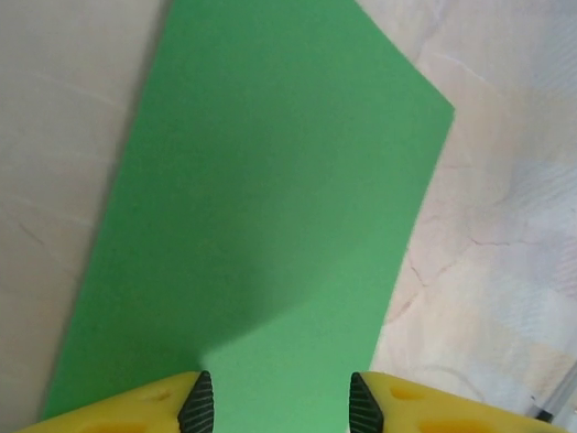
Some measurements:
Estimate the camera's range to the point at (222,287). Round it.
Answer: The point at (222,287) is at a depth of 9 cm.
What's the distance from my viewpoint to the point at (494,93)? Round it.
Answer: Relative to the camera, the point at (494,93) sits at a depth of 15 cm.
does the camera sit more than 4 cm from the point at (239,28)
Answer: yes
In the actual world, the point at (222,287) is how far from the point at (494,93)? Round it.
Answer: A straight line from the point at (222,287) to the point at (494,93) would be 12 cm long.
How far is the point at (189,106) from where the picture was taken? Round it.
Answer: Along the camera's viewing axis, the point at (189,106) is 7 cm out.
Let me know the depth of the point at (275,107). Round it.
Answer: The point at (275,107) lies at roughly 9 cm from the camera.
